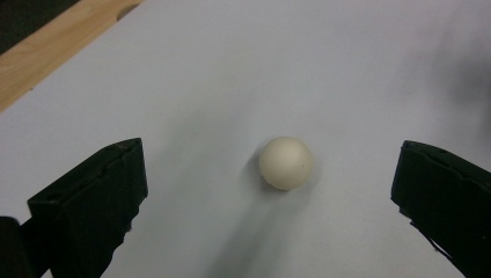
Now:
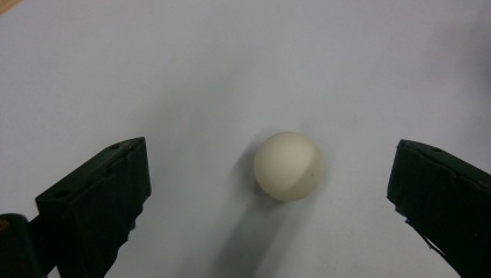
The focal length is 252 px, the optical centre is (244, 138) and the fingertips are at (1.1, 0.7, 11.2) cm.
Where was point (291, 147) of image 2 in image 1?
[286, 147]
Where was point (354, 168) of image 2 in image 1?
[343, 167]
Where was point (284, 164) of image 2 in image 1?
[280, 159]
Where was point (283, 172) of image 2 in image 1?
[280, 164]
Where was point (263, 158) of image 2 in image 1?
[265, 157]
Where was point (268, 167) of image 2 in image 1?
[268, 163]
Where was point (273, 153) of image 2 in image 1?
[272, 152]
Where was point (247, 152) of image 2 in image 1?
[253, 156]
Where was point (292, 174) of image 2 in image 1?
[287, 166]
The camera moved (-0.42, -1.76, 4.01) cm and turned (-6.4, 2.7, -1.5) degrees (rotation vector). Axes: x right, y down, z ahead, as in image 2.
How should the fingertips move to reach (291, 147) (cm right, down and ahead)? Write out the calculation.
Match in image 1: (286, 147)
Lens distortion: small
Corrected for the turn = (286, 147) rotated by (6.4, -2.7, 1.5) degrees = (274, 120)
Parallax in y = 120 - 147 = -27 px
Pixels from centre = 120 - 138 = -18 px
Depth = (focal length × move down - pixels from centre × move ahead) / parallax = (252 × (-1.76) - (-18) × 4.01) / (-27) = (-443.52 - (-72.18)) / (-27) = -371.34 / (-27) = 13.8 cm
Right of the camera = (x - centre x) × depth / focal length = (291 - 244) × 13.8 / 252 = 2.6 cm
Down from the camera = (y - centre y) × depth / focal length = (147 - 138) × 13.8 / 252 = 0.5 cm
From the fingertips = (right, down, depth) - fingertips = (2.6, 0.5, 13.8) - (1.1, 0.7, 11.2) = (1.5, -0.2, 2.6) cm
Between the fingers? no
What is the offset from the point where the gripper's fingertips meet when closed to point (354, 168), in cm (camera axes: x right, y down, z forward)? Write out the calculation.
Match in image 1: (343, 167)
Lens distortion: small
Corrected for the turn = (343, 167) rotated by (6.4, -2.7, 1.5) degrees = (328, 141)
Parallax in y = 141 - 168 = -27 px
Pixels from centre = 141 - 138 = 3 px
Depth = (focal length × move down - pixels from centre × move ahead) / parallax = (252 × (-1.76) - 3 × 4.01) / (-27) = (-443.52 - 12.03) / (-27) = -455.55 / (-27) = 16.9 cm
Right of the camera = (x - centre x) × depth / focal length = (354 - 244) × 16.9 / 252 = 7.4 cm
Down from the camera = (y - centre y) × depth / focal length = (168 - 138) × 16.9 / 252 = 2.0 cm
From the fingertips = (right, down, depth) - fingertips = (7.4, 2.0, 16.9) - (1.1, 0.7, 11.2) = (6.3, 1.3, 5.7) cm
Between the fingers? no
